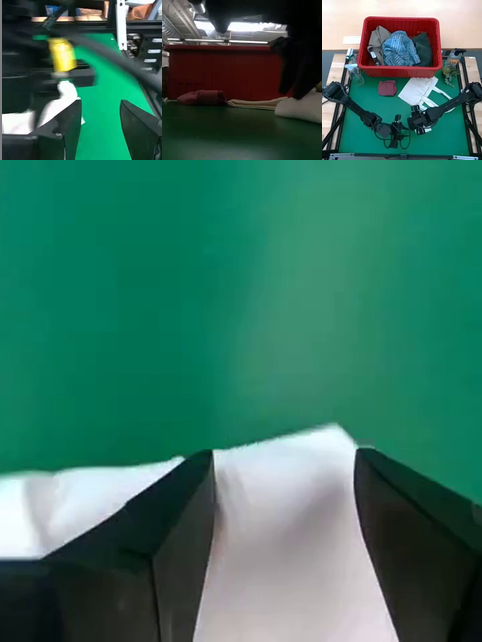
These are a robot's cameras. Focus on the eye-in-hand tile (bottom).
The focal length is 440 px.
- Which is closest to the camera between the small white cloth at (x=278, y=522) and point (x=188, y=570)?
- Going with point (x=188, y=570).
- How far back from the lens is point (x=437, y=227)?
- About 14.9 centimetres from the camera.
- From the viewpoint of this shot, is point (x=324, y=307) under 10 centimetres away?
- no
